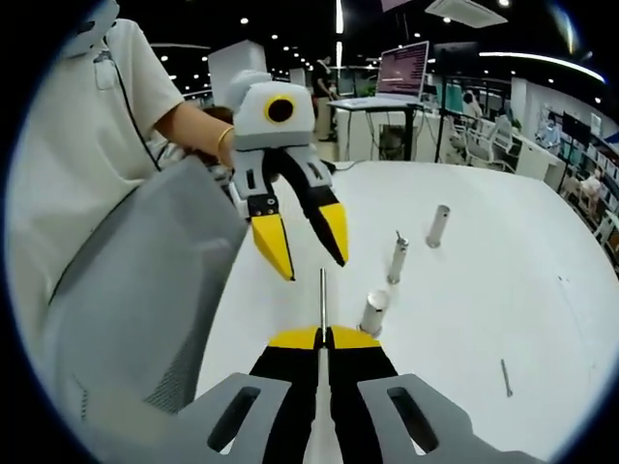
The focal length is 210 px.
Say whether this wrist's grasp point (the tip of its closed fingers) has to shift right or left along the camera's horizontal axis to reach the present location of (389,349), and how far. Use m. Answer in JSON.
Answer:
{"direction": "right", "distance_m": 0.066}

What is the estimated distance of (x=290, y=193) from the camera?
1.409 feet

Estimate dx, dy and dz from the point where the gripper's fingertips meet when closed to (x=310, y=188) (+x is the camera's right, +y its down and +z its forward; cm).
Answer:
(-1.1, -10.1, 3.9)

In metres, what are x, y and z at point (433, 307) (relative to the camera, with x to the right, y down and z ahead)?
(0.133, 0.083, 0.202)

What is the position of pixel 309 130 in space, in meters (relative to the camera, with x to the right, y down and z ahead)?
(-0.009, -0.101, 0.179)

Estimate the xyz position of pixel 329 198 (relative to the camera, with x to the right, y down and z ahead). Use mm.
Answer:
(8, -30, 162)

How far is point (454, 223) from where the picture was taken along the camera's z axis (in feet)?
1.025

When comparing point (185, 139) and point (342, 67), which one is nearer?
point (185, 139)

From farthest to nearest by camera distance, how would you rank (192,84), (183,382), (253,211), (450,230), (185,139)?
(192,84) → (450,230) → (185,139) → (183,382) → (253,211)

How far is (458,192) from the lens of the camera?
0.395m

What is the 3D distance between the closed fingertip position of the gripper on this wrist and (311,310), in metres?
0.096

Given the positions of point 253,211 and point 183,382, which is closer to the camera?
point 253,211

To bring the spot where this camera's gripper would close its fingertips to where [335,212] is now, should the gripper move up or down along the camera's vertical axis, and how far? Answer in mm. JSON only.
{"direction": "up", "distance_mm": 80}

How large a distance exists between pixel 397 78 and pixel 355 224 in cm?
66.5

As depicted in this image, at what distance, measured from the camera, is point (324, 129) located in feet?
11.204

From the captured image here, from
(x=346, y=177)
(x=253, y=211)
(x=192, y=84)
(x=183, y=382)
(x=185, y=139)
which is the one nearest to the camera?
(x=253, y=211)

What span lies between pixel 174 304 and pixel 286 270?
0.185 metres

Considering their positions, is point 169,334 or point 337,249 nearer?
point 337,249

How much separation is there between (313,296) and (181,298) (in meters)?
0.172

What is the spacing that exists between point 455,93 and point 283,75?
4.967 meters

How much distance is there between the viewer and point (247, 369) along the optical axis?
16.6cm

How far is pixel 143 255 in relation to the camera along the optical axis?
178 millimetres

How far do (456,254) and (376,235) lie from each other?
132 mm

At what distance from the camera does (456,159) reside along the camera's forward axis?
6.562ft

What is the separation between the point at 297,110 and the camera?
0.153 meters

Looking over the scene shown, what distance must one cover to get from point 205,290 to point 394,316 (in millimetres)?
246

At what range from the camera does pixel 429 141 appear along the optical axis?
1704 millimetres
